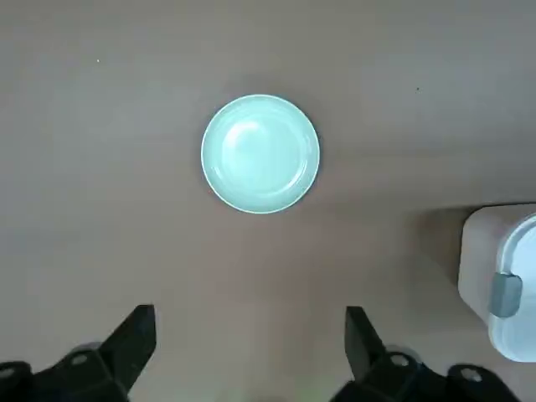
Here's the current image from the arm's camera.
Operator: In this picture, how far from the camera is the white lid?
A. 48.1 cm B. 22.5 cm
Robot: A
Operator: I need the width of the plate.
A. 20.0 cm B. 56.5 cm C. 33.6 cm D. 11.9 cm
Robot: A
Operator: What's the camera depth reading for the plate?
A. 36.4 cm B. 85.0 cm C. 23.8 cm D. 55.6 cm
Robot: D
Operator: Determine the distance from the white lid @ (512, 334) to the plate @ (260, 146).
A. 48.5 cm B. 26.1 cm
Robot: A
